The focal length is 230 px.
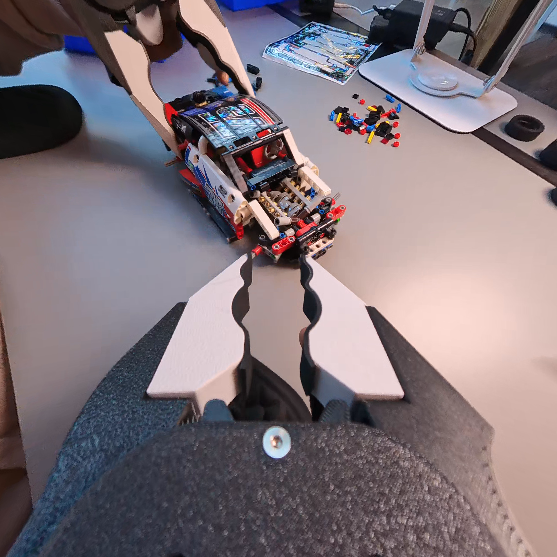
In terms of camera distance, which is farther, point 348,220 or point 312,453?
point 348,220

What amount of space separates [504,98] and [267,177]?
0.452 meters

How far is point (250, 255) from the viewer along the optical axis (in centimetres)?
13.8

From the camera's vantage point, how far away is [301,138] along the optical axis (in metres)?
0.320

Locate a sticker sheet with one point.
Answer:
(322,51)

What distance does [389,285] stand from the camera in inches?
8.76

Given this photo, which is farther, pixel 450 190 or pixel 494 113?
pixel 494 113

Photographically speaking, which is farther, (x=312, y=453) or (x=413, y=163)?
(x=413, y=163)

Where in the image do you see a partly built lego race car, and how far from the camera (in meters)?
[241,168], 0.218 meters

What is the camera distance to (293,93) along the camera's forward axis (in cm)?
36.9

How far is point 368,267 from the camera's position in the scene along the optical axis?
0.757 feet

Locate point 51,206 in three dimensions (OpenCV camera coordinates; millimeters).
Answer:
(-245, -78, 252)

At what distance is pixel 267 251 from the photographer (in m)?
0.217

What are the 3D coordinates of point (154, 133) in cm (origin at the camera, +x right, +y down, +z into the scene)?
(-16.6, -19.6, 31.4)

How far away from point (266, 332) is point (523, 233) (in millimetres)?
300

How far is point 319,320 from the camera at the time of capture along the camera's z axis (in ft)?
0.285

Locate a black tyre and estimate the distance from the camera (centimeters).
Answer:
(524, 128), 32.4 centimeters

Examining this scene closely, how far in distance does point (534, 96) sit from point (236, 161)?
2698mm

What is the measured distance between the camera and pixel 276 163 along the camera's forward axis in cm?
22.3

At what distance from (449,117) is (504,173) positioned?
4.75 inches
